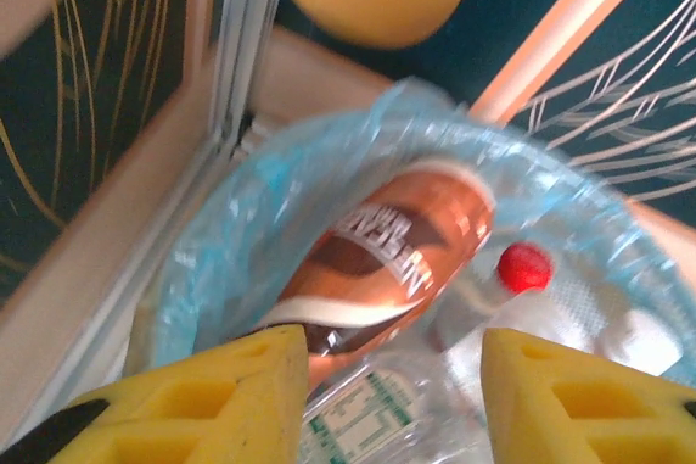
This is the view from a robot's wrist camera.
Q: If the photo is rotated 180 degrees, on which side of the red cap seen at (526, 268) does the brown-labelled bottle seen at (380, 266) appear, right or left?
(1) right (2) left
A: (1) right
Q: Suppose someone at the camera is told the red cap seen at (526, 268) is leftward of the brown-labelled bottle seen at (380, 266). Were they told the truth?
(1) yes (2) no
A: (2) no
